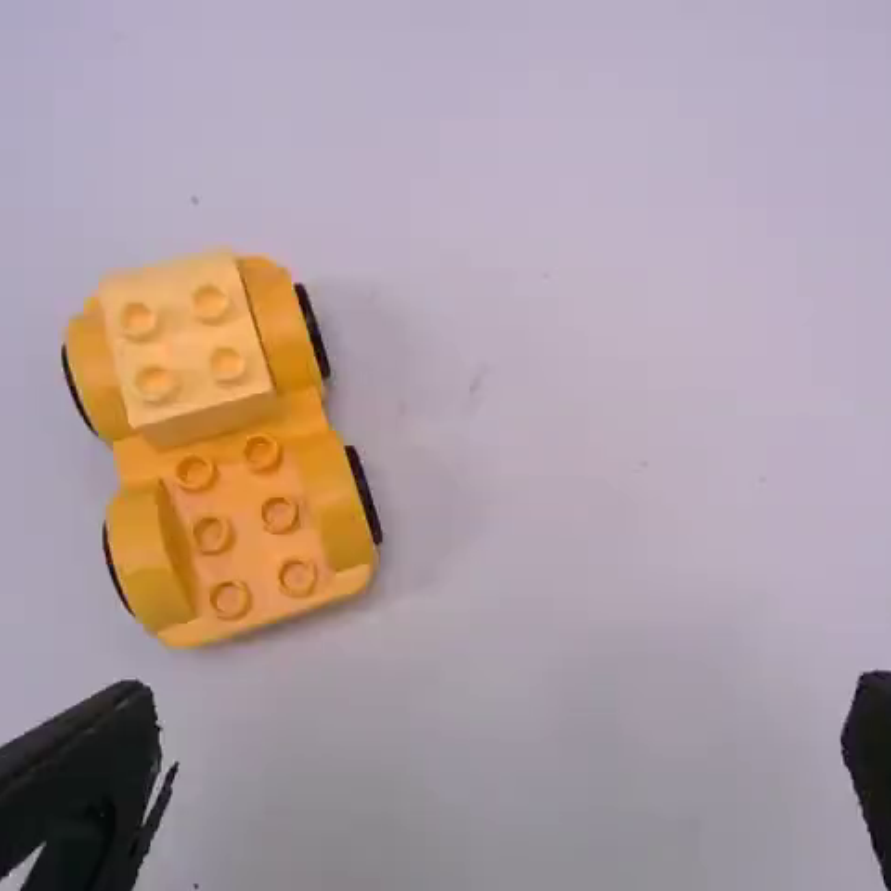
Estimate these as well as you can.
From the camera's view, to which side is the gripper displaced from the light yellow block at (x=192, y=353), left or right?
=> Right
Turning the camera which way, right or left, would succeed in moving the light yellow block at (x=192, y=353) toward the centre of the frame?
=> Left
